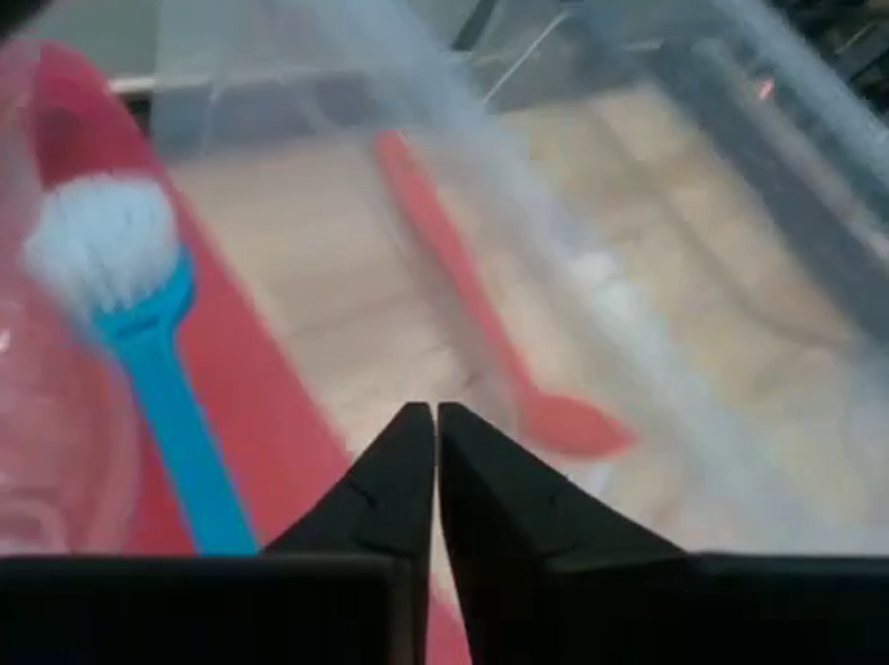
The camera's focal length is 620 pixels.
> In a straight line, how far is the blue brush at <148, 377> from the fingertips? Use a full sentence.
The blue brush at <148, 377> is located 9.3 centimetres from the end effector's fingertips.
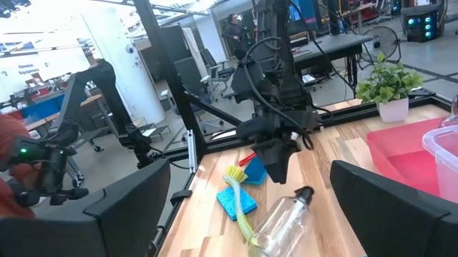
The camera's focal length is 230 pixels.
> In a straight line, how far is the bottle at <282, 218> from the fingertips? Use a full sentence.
The bottle at <282, 218> is located 32.4 centimetres from the end effector's fingertips.
